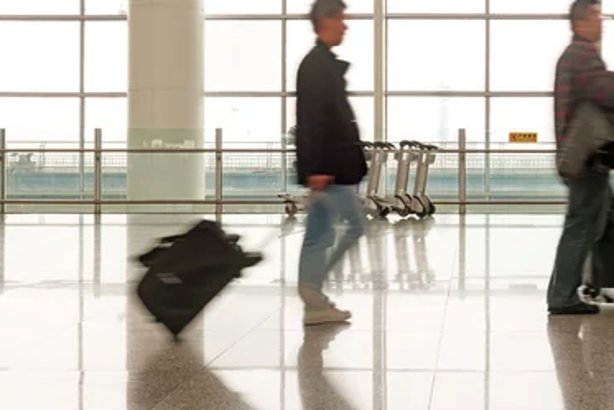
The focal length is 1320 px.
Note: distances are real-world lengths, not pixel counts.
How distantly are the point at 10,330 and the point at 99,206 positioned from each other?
13006 millimetres

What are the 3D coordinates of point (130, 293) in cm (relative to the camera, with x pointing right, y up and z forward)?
(-113, -57, 846)

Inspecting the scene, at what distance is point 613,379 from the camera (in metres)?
5.37

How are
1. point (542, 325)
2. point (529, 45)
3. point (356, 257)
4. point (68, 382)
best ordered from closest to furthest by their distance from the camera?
point (68, 382)
point (542, 325)
point (356, 257)
point (529, 45)

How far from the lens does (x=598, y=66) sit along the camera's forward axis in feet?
23.8

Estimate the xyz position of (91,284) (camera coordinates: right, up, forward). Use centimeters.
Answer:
(-149, -55, 913)

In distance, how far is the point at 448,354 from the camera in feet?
19.5

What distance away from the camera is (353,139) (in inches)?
271

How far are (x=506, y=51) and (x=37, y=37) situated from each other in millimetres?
8654

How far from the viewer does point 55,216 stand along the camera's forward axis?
19.0 m

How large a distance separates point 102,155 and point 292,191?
3.11 m

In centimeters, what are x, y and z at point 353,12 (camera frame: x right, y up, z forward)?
(85, 356, 2447)

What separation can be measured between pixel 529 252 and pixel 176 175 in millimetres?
9356

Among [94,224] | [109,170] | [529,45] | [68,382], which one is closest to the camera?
[68,382]

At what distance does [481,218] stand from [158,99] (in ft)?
22.5

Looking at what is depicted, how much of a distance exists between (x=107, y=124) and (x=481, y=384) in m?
19.8

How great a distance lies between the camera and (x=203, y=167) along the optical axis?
68.2 ft

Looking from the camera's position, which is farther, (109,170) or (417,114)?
(417,114)

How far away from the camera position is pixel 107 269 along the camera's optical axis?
10330 millimetres

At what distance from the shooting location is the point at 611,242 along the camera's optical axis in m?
8.03

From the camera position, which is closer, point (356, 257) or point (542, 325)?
point (542, 325)

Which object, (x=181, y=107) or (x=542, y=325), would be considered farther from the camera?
(x=181, y=107)

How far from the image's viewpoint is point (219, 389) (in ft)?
16.8
